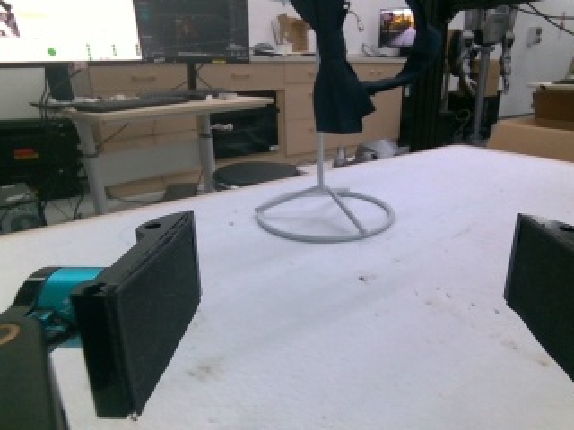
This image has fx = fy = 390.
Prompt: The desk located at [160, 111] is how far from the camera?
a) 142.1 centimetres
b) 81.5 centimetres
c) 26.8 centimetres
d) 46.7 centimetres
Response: a

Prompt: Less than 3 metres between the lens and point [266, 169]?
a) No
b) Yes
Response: b

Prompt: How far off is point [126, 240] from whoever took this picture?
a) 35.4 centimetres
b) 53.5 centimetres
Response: a

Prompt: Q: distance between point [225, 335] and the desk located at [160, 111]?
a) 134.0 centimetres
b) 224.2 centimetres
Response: a

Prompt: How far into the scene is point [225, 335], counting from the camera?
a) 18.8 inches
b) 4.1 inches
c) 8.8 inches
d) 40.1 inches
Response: c

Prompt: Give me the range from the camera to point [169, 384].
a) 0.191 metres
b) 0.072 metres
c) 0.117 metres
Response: a

